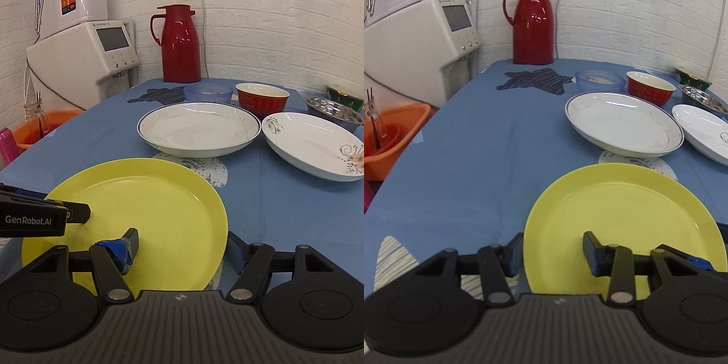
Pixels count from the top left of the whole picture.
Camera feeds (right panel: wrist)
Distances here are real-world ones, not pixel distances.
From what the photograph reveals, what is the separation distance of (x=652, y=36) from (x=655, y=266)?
0.847m

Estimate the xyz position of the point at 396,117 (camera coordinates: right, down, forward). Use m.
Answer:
(-0.529, -0.226, 0.567)

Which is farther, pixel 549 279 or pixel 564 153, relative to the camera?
pixel 564 153

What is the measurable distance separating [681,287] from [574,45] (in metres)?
0.798

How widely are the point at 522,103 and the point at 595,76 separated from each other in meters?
0.177

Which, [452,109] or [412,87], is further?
[412,87]

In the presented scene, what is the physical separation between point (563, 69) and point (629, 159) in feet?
1.414

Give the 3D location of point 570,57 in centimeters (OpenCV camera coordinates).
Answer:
(8.2, -46.4, 67.7)

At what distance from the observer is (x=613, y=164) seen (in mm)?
197

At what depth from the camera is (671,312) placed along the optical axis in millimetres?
45

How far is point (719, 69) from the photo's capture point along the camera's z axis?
0.584 meters

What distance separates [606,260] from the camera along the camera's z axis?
0.337 feet

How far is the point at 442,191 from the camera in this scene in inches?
8.32

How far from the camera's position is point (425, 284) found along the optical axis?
0.060m

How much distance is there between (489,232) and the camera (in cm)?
17.8

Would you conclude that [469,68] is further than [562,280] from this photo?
Yes

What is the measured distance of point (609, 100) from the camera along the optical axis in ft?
1.097
